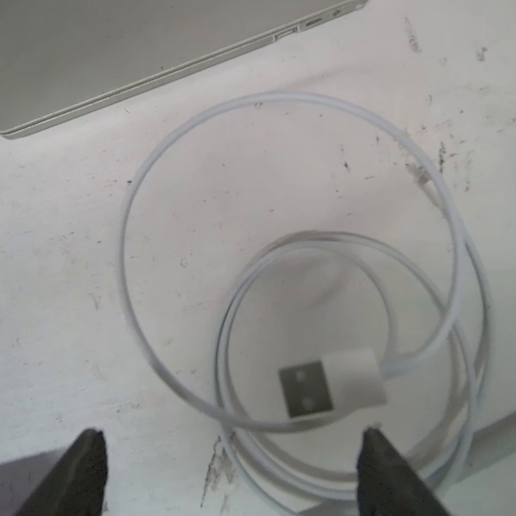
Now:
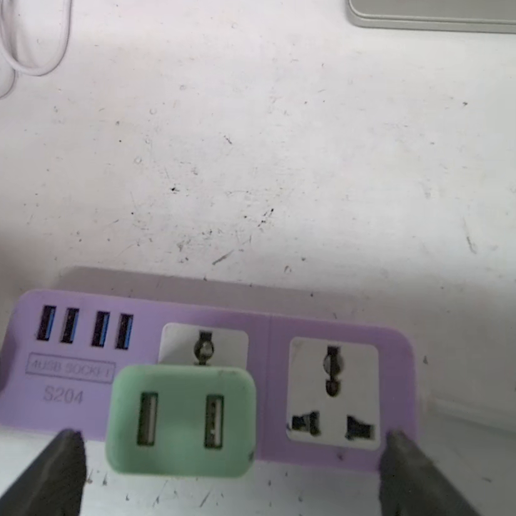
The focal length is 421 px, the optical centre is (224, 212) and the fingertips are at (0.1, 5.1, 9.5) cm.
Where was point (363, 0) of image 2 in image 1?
[1, 115]
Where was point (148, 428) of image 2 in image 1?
out of view
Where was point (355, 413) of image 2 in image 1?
out of view
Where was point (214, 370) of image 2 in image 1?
out of view
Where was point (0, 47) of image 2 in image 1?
out of view
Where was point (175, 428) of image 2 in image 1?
out of view
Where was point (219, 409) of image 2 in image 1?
out of view
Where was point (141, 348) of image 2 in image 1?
out of view
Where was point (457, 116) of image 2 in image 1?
[122, 200]
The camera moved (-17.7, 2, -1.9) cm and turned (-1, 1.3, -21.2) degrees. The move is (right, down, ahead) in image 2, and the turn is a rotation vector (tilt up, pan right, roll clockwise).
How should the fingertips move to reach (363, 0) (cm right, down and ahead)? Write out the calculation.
In image 1: (1, 115)
Lens distortion: small
Without the rotation = (1, 115) rotated by (1, -1.3, 21.2) degrees = (40, 29)
Disparity in x = 40 − 363 = -323 px
Pixels from centre = 40 − 224 = -184 px
Depth = (focal length × move right − pixels from centre × move ahead) / disparity = (421 × (-17.7) − (-184) × (-1.9)) / (-323) = (-7451.7 − 349.6) / (-323) = -7801.3 / (-323) = 24.2 cm
Right of the camera ≈ 7.9 cm
Down from the camera ≈ -11.3 cm
Offset = (right, down, depth) − fingertips = (7.9, -11.3, 24.2) − (0.1, 5.1, 9.5) = (7.8, -16.4, 14.7) cm
If I closed now, would that point be between the fingertips? no
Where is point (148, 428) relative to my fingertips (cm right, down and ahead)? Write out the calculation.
In image 1: out of view, so can't triangulate
Depth ≈ 11.6 cm
Right of the camera ≈ -2.1 cm
Down from the camera ≈ 5.6 cm
Offset = (right, down, depth) − fingertips = (-2.1, 5.6, 11.6) − (0.1, 5.1, 9.5) = (-2.2, 0.5, 2.1) cm
If I closed now, would that point be between the fingertips? no
